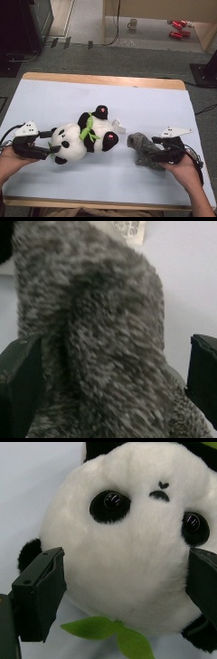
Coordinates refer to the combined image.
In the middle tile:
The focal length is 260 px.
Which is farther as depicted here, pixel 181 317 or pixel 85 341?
pixel 181 317

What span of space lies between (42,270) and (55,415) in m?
0.063

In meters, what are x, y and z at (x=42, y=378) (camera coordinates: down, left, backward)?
(0.020, 0.026, -0.101)

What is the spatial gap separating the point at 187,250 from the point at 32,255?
0.165 m

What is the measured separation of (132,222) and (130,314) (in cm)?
18.7

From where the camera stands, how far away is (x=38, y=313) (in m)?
0.100

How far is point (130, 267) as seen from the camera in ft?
0.300

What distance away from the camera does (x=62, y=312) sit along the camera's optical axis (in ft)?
0.328

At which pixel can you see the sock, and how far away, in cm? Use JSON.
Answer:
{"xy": [105, 372], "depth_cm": 8.5}

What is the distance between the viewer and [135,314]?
0.087m

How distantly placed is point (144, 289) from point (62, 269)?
0.030 metres

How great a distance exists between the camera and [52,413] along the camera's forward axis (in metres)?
0.114

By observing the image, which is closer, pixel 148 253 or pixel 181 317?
pixel 181 317

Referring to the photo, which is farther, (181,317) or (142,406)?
(181,317)

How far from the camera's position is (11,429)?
2.64 inches

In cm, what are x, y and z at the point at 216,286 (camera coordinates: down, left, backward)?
(-3.3, -8.2, -20.3)

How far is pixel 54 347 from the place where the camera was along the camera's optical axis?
0.357 ft

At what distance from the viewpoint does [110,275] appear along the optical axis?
9.1 cm
